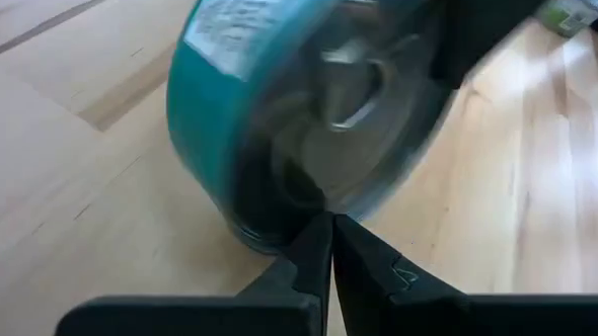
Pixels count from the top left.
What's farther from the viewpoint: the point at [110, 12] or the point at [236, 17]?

The point at [110, 12].

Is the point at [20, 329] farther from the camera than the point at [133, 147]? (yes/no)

No.

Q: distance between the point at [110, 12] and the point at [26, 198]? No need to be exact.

7 cm.

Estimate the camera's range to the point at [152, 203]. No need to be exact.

10 cm.

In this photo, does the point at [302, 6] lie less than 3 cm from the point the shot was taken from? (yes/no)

No.

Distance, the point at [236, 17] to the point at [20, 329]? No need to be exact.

9 cm.

